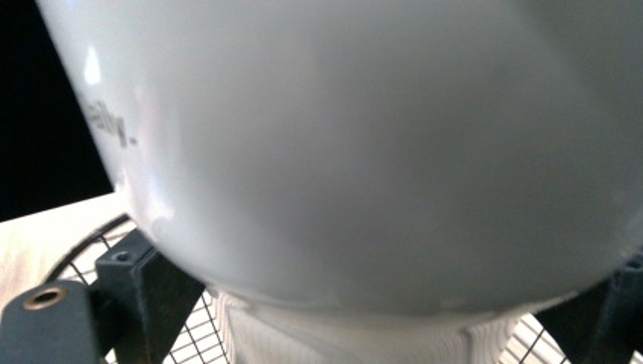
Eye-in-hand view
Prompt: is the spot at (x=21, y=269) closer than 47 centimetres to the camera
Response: yep

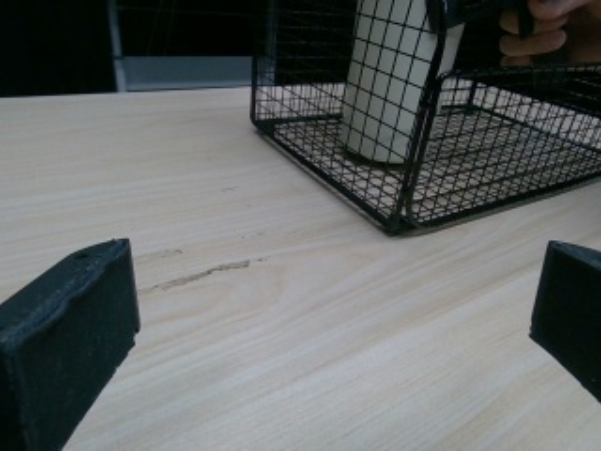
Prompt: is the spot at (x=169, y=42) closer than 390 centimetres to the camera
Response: yep

